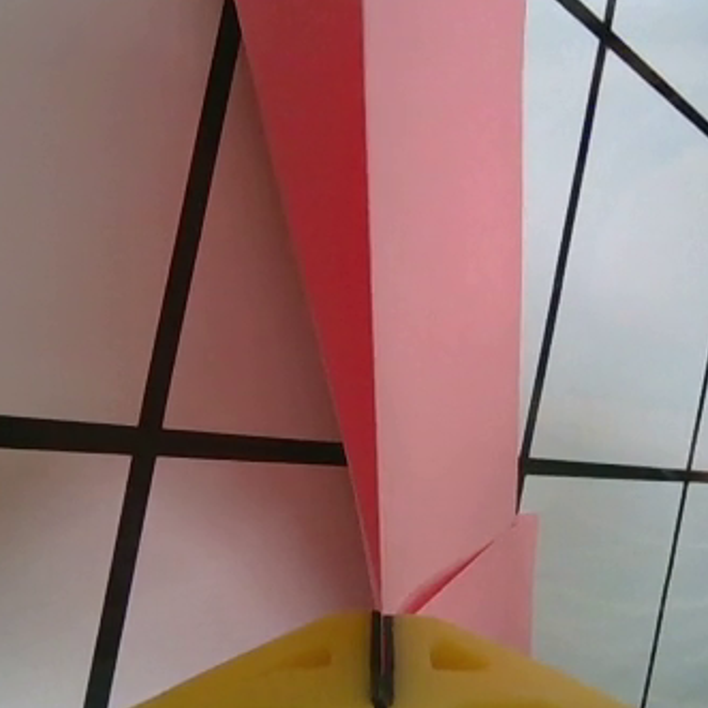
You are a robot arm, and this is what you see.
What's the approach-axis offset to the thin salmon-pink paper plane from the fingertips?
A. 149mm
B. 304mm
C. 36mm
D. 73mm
D
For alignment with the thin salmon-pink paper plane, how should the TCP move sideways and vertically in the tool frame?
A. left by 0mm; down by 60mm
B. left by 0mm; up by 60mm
B
